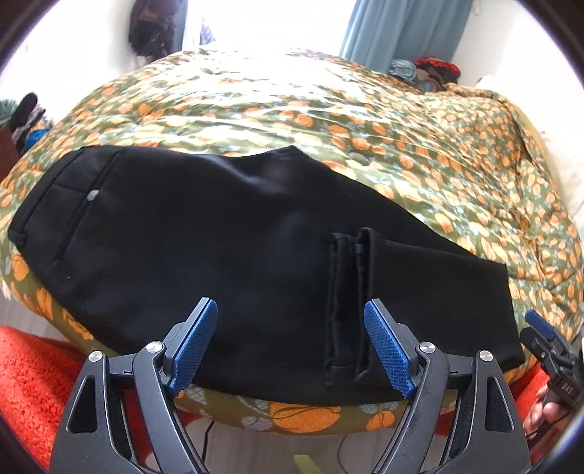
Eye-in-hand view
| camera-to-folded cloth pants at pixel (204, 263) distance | 16.4 cm |
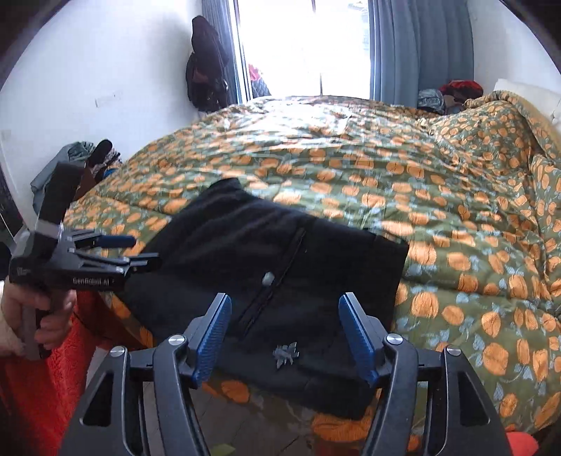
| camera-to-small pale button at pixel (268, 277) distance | 19.3 cm |
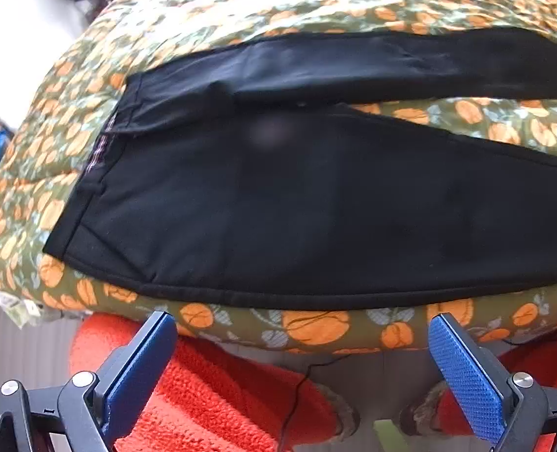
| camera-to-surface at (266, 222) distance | 27.5 cm |
